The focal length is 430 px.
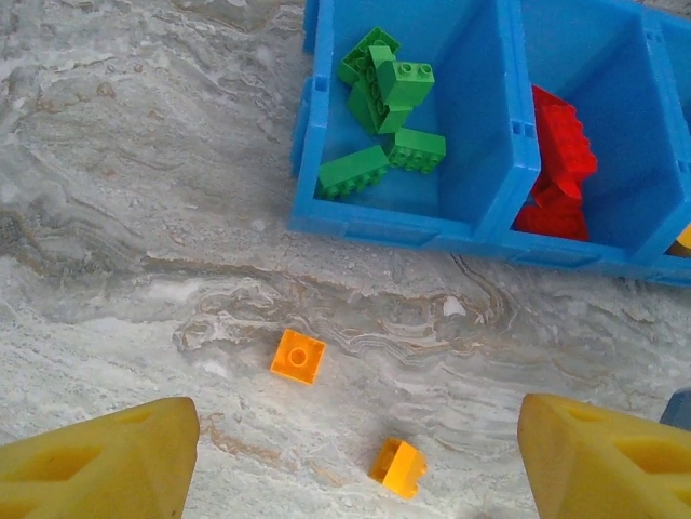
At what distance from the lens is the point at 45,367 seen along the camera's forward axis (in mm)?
275

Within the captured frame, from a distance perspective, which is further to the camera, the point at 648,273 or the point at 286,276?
the point at 648,273

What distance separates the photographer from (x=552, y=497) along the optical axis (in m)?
0.079

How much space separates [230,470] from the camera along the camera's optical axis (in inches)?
11.26

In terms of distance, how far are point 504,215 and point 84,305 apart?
12.11 inches

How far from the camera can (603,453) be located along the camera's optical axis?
0.064 metres

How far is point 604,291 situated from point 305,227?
31.0cm

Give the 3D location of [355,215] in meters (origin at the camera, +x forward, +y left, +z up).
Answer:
(0.307, -0.004, 0.032)

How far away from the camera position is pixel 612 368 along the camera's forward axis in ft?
1.294

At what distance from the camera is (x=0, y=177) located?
0.993 feet

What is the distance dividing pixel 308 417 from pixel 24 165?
0.919 feet

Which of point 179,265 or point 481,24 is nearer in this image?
point 179,265

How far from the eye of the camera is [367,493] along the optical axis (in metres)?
0.305

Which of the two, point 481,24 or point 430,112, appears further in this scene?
point 430,112

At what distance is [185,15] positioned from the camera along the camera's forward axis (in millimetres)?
385

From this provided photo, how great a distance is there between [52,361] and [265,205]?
184mm

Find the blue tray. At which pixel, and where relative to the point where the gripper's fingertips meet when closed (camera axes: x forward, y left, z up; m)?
(389, 227), offset (0.224, -0.027, 0.059)

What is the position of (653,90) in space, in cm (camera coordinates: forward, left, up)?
(36.2, -26.2, 14.7)
